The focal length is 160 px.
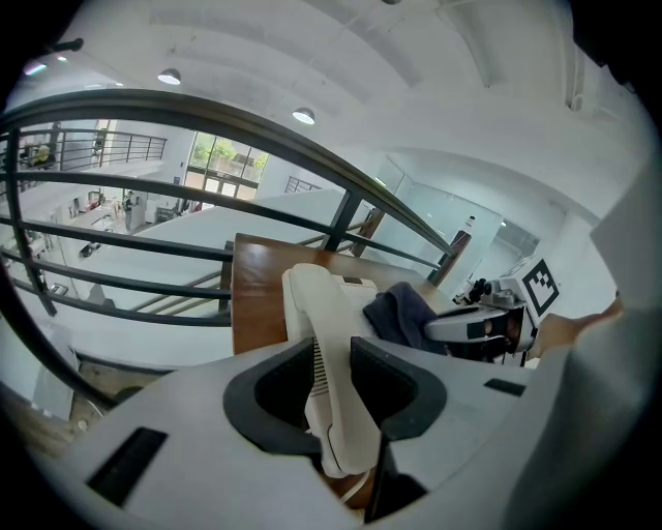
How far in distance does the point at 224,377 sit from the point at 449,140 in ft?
11.024

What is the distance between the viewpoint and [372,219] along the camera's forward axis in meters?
2.872

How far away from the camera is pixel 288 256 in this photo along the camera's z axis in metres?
0.387

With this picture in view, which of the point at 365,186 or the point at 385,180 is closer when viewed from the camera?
the point at 365,186

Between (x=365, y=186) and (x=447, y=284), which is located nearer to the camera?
(x=365, y=186)

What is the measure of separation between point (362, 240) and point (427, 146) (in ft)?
9.608

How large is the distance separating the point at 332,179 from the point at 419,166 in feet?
13.797

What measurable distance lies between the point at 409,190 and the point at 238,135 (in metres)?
5.336

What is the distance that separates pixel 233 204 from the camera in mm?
379

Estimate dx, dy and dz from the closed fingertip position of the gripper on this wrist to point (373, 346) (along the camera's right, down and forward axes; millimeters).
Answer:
(21, 1, -13)

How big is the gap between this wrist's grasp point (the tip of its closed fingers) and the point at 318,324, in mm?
25

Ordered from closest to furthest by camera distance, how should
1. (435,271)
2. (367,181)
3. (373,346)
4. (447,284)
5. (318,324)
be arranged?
(373,346) → (318,324) → (367,181) → (435,271) → (447,284)

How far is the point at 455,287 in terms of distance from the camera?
10.314 ft

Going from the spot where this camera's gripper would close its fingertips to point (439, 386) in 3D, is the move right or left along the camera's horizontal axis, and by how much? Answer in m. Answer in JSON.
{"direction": "right", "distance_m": 0.037}

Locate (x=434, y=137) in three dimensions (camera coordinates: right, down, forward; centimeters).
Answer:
(181.4, -223.1, 197.0)

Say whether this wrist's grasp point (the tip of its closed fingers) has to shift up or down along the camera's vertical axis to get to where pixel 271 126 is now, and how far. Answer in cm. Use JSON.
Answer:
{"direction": "up", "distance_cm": 38.2}

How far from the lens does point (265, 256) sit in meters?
0.342

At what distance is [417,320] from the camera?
17.5 cm

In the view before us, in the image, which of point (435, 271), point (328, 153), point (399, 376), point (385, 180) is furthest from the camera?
point (385, 180)

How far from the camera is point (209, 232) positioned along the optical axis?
168.9cm

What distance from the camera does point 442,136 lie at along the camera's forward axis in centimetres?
185.8

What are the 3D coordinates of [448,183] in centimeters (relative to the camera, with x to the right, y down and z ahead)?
(297.6, -206.3, 315.3)

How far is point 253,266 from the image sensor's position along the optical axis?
0.294 metres

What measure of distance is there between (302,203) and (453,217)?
381.5cm

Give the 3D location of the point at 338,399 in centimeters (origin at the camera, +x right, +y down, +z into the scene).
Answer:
(0.6, 10.6, 10.2)

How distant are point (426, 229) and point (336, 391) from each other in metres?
0.971
